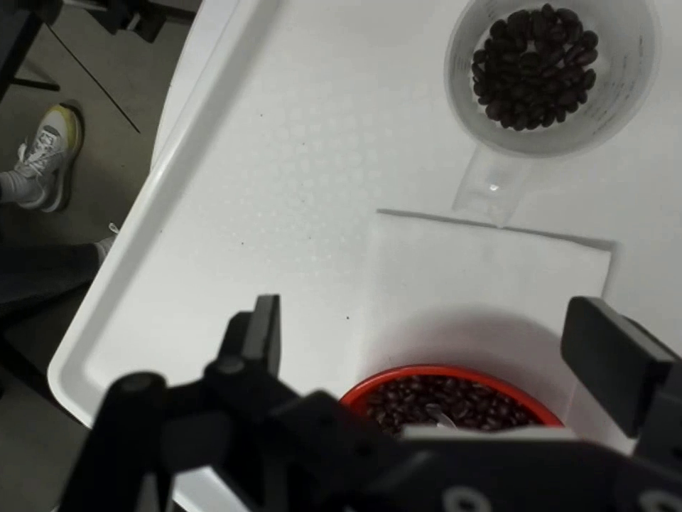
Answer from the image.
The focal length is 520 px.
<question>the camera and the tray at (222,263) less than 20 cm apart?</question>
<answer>no</answer>
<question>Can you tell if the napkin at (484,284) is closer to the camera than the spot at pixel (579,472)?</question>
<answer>no</answer>
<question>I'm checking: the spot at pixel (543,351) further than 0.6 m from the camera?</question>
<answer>no</answer>
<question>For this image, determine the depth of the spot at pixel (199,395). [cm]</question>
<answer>roughly 11.3 cm</answer>
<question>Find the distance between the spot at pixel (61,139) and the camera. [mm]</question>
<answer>roughly 1333 mm</answer>
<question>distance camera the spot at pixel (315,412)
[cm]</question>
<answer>roughly 9.4 cm</answer>
